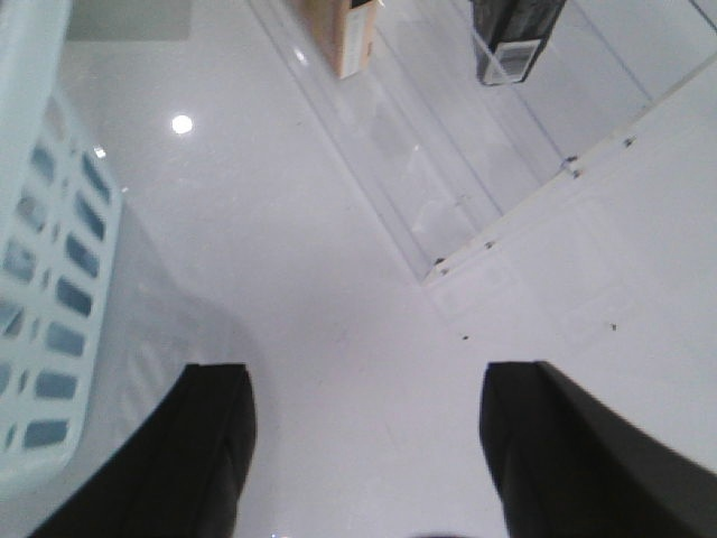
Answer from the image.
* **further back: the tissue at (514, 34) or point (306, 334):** Point (306, 334)
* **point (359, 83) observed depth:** 0.37 m
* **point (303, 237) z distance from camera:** 0.33 m
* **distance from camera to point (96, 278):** 0.28 m
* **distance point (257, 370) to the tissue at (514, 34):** 0.21 m
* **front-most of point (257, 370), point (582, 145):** Point (257, 370)
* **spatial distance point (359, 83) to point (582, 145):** 0.15 m
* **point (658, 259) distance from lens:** 0.34 m
